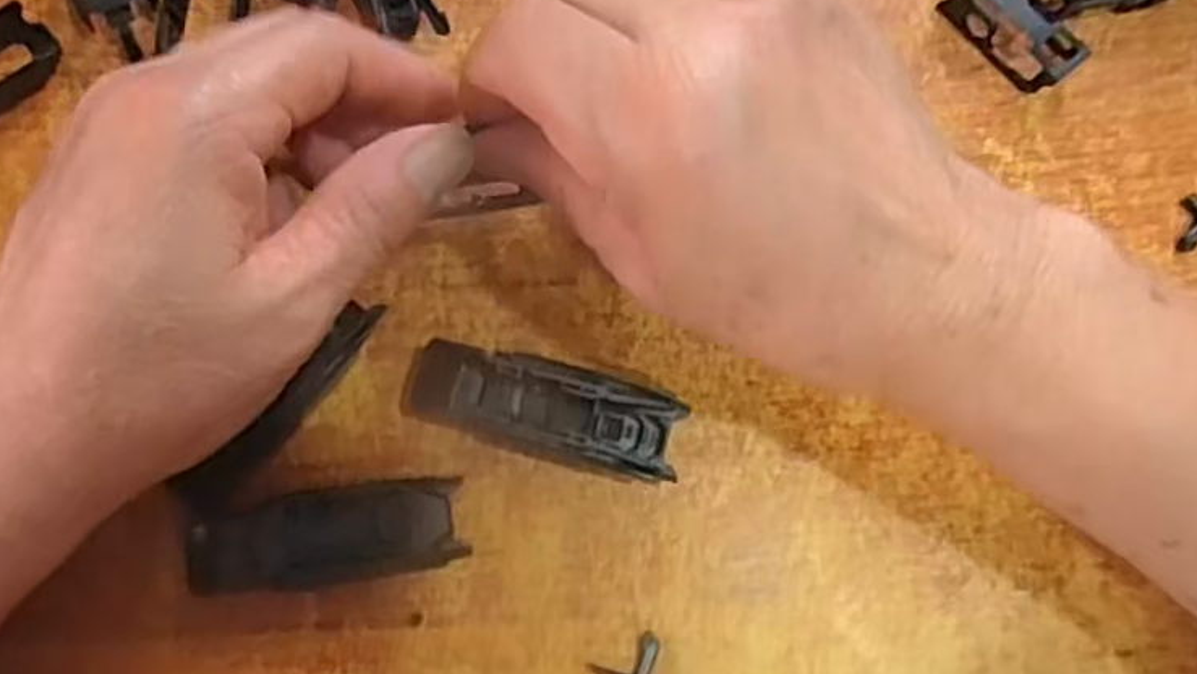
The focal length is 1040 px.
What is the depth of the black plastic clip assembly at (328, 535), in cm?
25.5
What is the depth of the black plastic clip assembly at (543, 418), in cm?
26.6
